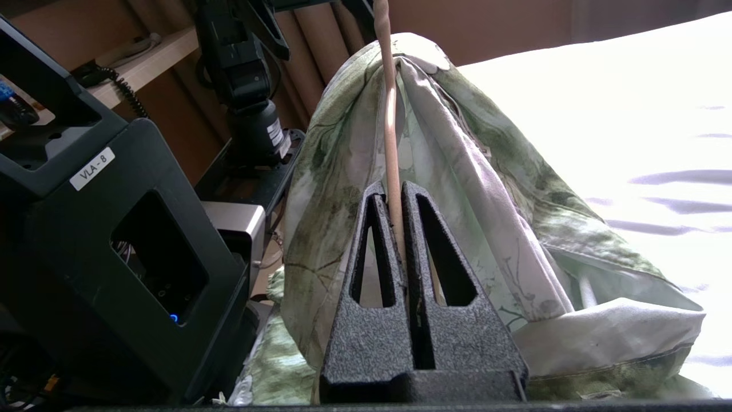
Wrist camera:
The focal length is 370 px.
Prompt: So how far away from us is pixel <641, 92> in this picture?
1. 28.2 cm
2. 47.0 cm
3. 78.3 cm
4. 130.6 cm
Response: 2

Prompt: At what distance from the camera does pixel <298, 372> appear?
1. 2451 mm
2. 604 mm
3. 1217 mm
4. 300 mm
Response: 4

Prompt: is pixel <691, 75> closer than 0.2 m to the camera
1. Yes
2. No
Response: 2

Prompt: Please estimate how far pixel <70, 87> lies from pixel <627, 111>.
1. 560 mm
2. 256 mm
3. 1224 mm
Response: 1

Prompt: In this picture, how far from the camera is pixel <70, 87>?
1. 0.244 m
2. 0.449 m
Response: 1

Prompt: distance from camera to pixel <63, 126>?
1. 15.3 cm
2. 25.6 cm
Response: 2

